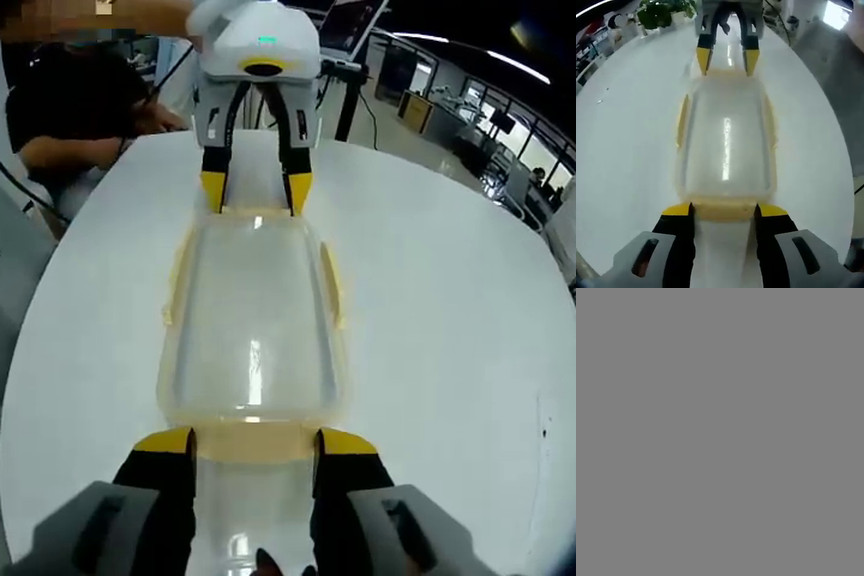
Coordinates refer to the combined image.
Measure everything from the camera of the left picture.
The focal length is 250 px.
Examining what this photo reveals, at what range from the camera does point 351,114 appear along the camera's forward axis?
1.810ft

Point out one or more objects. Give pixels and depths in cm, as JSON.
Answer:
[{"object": "side latch", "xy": [331, 284], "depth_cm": 19.3}]

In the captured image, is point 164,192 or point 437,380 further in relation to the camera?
point 164,192

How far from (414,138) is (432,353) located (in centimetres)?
418.1

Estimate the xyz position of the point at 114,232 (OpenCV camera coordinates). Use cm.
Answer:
(-16.8, -5.9, 20.3)

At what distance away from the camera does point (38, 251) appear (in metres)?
0.17

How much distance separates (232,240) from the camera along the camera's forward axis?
8.02 inches

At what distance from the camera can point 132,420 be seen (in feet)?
0.40

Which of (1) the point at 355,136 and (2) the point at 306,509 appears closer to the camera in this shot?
(2) the point at 306,509

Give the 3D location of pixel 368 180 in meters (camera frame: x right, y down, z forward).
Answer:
(0.121, -0.156, 0.332)

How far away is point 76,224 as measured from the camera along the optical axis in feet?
0.66

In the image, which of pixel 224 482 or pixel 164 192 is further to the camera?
pixel 164 192

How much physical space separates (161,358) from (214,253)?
0.299 ft

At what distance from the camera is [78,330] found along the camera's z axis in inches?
5.64

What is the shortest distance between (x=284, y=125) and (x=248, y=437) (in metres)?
0.23

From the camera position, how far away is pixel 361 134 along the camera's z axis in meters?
2.49

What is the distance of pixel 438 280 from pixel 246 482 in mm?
257

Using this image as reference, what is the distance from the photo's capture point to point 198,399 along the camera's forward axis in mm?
135
